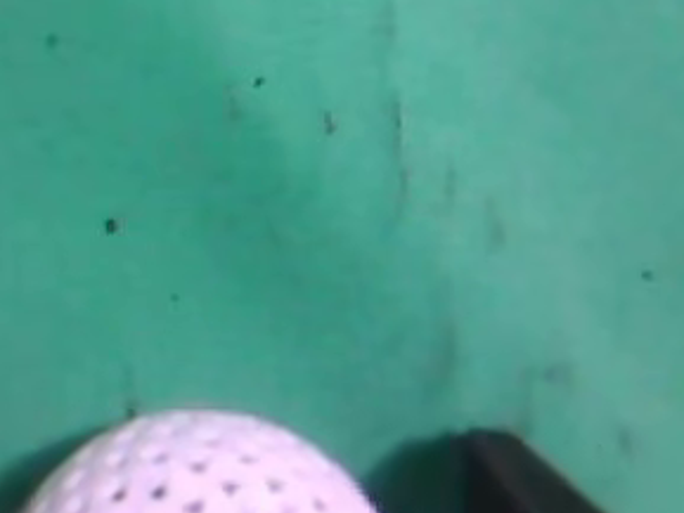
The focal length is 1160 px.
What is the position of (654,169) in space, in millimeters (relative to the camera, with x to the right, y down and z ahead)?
(33, -9, 128)

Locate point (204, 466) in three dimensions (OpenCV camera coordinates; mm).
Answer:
(-12, 19, 105)

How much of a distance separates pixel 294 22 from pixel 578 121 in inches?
1.25

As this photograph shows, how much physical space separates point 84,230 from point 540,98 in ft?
0.17

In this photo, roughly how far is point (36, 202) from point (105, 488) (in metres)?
0.04

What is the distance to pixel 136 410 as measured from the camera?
0.424 feet

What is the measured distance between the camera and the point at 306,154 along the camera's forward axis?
12.5 centimetres

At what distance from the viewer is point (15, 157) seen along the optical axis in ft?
0.40

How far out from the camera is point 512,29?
0.12 metres

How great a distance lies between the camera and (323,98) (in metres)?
0.12

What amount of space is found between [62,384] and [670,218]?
0.07 m

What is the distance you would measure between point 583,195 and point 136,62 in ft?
0.16

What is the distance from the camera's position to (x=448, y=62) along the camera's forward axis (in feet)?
0.41

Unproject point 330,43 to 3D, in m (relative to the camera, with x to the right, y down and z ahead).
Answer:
(-0.001, -0.023, 0.123)

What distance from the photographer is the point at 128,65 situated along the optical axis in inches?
4.75

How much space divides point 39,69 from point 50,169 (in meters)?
0.01

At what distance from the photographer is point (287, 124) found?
124 mm

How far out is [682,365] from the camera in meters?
0.13
